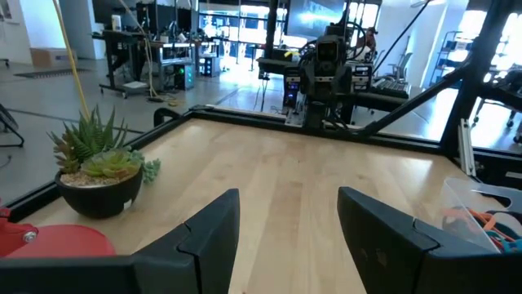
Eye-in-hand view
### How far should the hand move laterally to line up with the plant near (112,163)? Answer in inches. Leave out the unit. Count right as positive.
-7.8

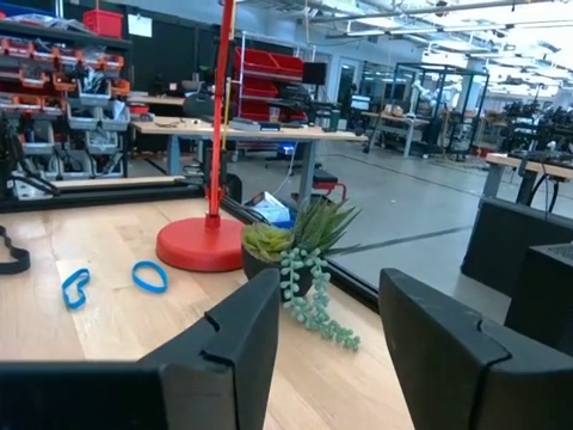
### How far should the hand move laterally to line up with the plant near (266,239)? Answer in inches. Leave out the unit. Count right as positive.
-1.5

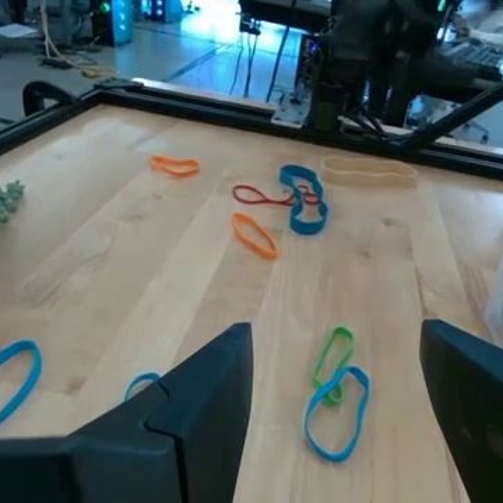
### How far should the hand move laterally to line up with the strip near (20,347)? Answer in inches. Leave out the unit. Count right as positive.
-7.5

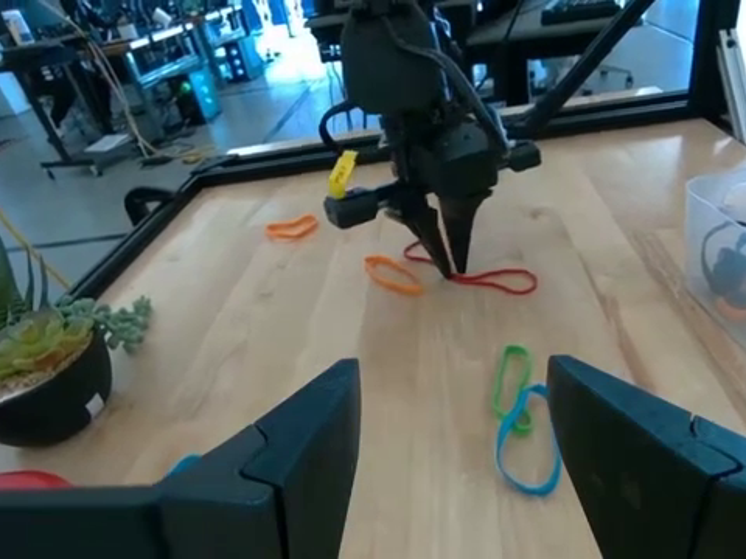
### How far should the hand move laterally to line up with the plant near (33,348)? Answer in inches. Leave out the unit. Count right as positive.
-9.9

